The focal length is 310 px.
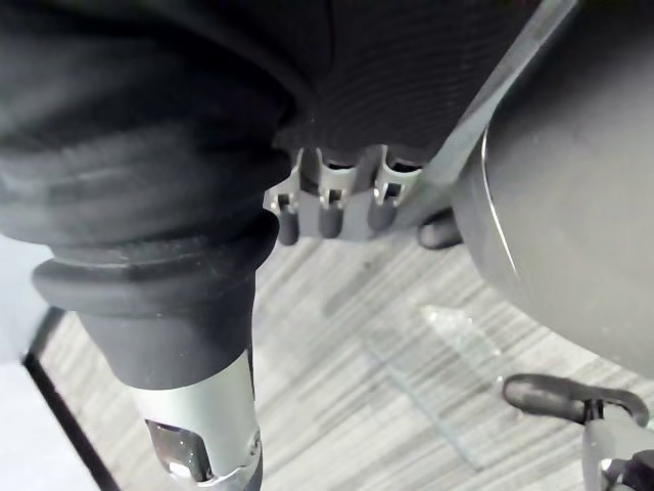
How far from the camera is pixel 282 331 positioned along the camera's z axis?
2.403 ft

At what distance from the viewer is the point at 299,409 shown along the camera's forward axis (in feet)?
2.44

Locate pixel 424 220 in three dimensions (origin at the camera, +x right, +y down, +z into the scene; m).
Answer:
(0.201, -0.069, 0.588)

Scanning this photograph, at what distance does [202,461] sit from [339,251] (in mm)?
552

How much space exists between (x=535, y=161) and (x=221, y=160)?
0.16 m

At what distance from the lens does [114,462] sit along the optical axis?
39.21 inches

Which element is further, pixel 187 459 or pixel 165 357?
pixel 187 459

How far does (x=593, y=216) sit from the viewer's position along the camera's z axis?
135 mm

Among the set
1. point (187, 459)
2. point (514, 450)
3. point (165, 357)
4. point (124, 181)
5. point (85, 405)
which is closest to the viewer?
point (124, 181)

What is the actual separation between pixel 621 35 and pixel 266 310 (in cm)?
70.7

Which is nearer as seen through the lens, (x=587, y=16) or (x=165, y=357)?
(x=165, y=357)

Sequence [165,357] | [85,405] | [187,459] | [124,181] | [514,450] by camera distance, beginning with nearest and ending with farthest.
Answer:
[124,181] → [165,357] → [187,459] → [514,450] → [85,405]

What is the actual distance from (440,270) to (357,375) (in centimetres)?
29.2

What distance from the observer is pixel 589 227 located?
0.456 ft

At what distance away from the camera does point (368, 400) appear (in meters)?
0.68

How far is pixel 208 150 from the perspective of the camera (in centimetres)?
6.1

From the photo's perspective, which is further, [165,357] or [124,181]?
[165,357]

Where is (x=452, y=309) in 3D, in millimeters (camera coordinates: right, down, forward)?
(254, 101, 590)

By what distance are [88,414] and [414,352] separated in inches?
43.11

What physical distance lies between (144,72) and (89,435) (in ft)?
4.40

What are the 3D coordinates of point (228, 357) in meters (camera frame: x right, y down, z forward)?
(-0.029, 0.032, 0.098)

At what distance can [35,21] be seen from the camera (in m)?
0.07

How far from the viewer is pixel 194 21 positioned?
50 millimetres
